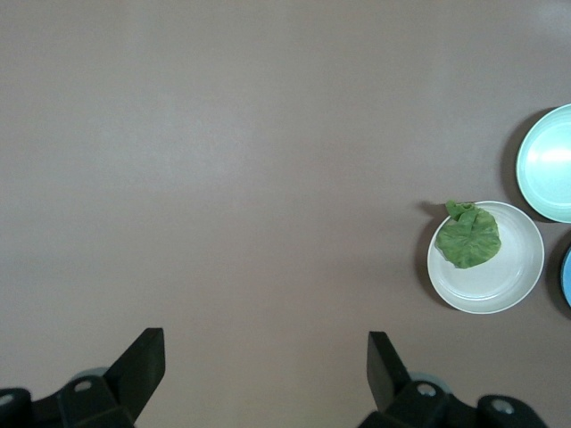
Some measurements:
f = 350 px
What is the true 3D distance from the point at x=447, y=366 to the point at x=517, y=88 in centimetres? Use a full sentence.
The point at x=447, y=366 and the point at x=517, y=88 are 50.6 cm apart.
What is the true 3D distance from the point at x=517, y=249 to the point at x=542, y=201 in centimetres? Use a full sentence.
The point at x=517, y=249 and the point at x=542, y=201 are 8.9 cm apart.
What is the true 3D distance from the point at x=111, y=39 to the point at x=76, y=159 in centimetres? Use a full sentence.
The point at x=111, y=39 and the point at x=76, y=159 are 21.5 cm apart.
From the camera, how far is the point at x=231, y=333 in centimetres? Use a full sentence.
The z-distance from the camera to the point at x=231, y=333 is 64.1 cm.
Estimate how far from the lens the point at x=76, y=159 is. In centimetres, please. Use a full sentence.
From where the picture was taken, the point at x=76, y=159 is about 61.1 cm away.
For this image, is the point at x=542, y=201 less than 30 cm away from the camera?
no
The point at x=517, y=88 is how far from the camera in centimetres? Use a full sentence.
The z-distance from the camera to the point at x=517, y=88 is 57.6 cm.
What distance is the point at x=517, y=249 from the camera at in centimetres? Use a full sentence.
The z-distance from the camera to the point at x=517, y=249 is 59.7 cm.
